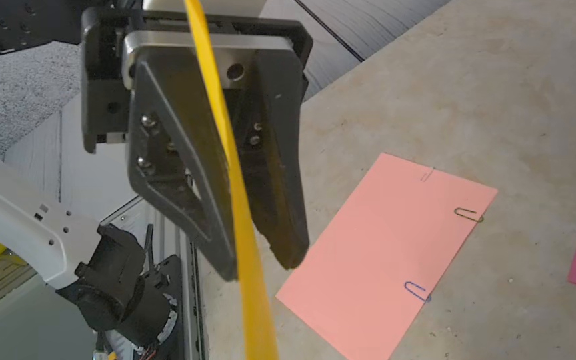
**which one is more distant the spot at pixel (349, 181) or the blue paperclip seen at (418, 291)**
spot at pixel (349, 181)

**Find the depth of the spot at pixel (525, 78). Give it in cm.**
50.6

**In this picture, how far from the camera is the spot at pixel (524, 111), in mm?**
479

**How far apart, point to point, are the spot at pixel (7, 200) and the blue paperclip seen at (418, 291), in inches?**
15.2

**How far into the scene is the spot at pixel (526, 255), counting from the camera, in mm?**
392

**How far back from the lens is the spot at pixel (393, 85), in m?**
0.614

